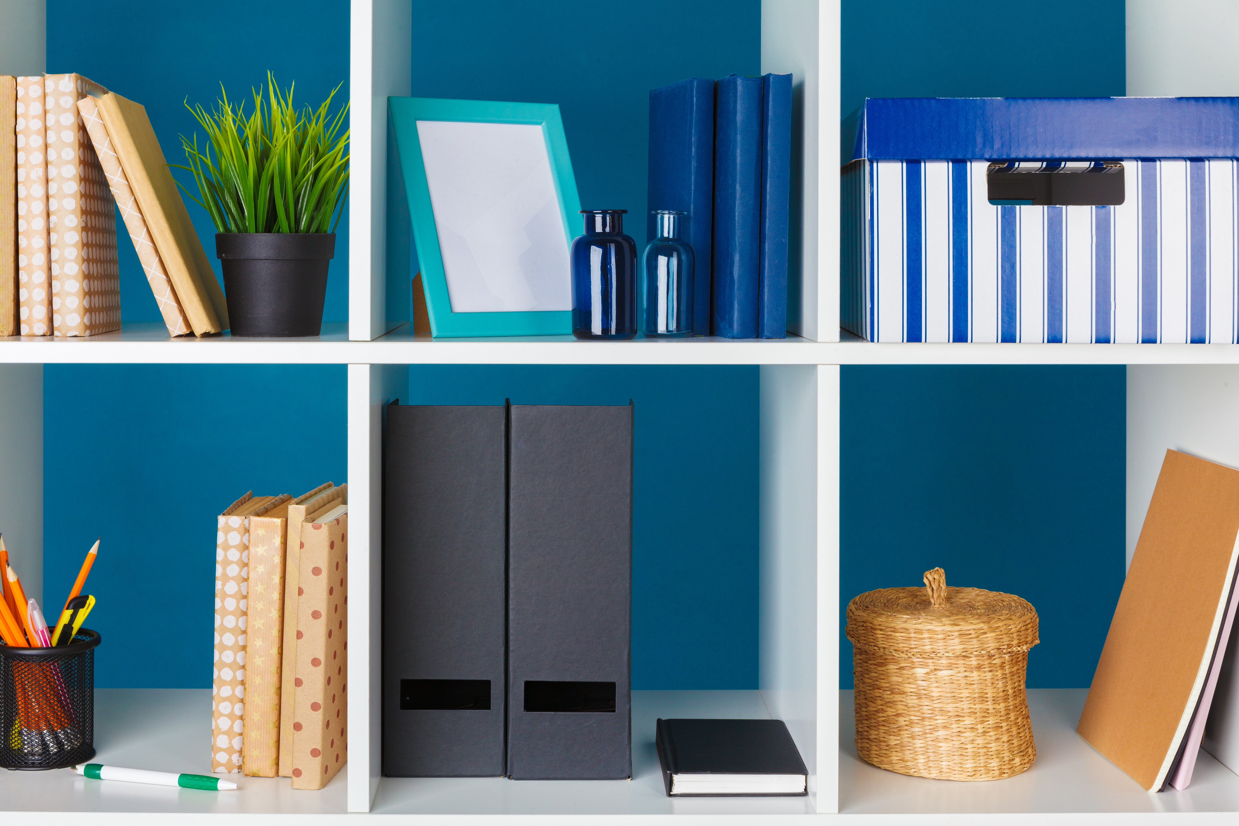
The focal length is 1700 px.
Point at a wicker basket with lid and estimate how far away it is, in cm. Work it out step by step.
Location: (942, 680)
Endpoints: (907, 588), (981, 779)
Span in the image = √((981 − 907)² + (779 − 588)²) = 205 px
True span ≈ 17.7 cm
Depth = focal length × true span / span in the image = 1700 × 17.7 / 205 = 146.8 cm
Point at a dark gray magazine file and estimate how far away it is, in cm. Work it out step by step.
Location: (567, 592)
Endpoints: (567, 778), (571, 410)
Span in the image = √((571 − 567)² + (778 − 410)²) = 368 px
True span ≈ 31.0 cm
Depth = focal length × true span / span in the image = 1700 × 31.0 / 368 = 143.2 cm
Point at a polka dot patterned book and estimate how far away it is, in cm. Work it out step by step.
Location: (322, 652)
Endpoints: (315, 788), (330, 508)
Span in the image = √((330 − 315)² + (788 − 508)²) = 280 px
True span ≈ 23.6 cm
Depth = focal length × true span / span in the image = 1700 × 23.6 / 280 = 143.3 cm
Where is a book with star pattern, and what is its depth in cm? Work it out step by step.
Location: (264, 642)
Endpoints: (259, 775), (269, 510)
Span in the image = √((269 − 259)² + (775 − 510)²) = 265 px
True span ≈ 22.6 cm
Depth = focal length × true span / span in the image = 1700 × 22.6 / 265 = 145.0 cm
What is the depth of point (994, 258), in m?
1.397
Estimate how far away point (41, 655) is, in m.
1.447
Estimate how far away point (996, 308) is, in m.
1.399
